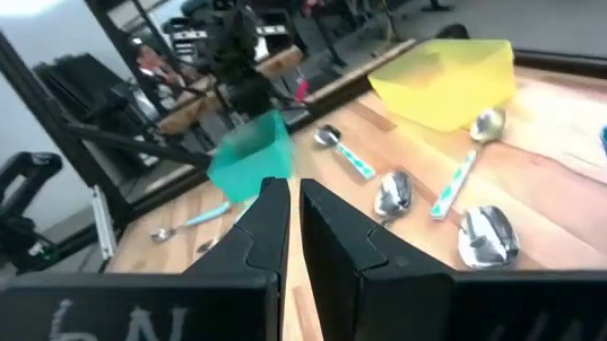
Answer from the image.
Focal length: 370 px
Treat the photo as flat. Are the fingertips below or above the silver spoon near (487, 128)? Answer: Below.
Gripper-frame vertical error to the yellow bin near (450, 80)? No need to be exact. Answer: 4 cm down.
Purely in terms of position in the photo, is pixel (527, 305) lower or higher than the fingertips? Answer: Lower.
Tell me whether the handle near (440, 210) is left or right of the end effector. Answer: Right.
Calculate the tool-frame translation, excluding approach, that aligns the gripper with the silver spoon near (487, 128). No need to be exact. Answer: 23 cm right and 8 cm down.
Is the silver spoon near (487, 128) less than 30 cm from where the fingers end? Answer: No.
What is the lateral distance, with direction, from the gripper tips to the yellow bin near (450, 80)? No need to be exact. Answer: 21 cm right.
